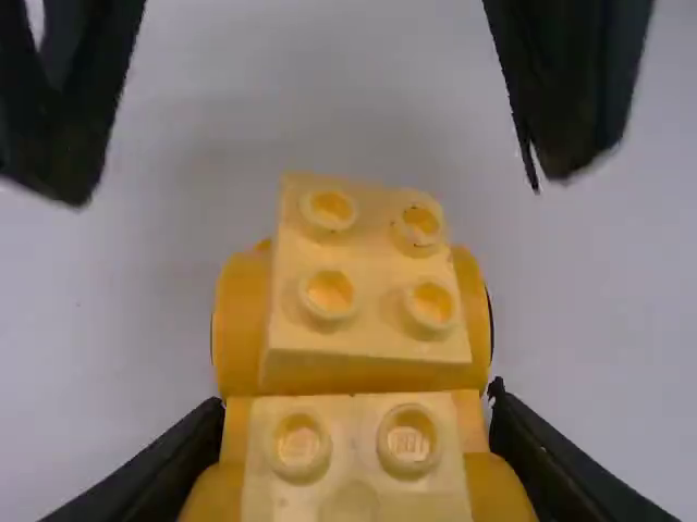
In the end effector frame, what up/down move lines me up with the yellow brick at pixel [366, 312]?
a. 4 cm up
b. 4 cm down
a.
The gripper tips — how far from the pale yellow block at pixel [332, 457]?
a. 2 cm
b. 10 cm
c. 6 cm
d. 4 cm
d.
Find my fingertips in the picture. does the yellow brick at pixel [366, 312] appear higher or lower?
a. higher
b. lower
a.
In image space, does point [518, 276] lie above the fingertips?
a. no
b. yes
b.
